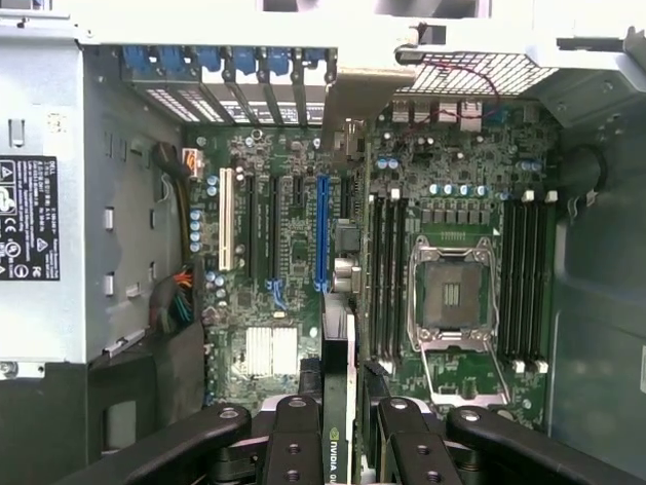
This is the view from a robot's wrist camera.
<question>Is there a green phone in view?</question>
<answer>No.</answer>
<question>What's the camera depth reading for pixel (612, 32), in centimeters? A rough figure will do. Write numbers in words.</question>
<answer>Twenty-two centimetres.</answer>
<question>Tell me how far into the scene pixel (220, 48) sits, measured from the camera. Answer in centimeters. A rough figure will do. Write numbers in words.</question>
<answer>Twenty-three centimetres.</answer>
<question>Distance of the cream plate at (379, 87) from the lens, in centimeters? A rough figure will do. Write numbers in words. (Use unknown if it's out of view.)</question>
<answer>unknown</answer>
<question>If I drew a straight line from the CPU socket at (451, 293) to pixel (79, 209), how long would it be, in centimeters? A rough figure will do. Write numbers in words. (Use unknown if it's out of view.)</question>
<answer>Twenty-nine centimetres.</answer>
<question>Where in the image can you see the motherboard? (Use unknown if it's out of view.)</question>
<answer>(293, 243)</answer>
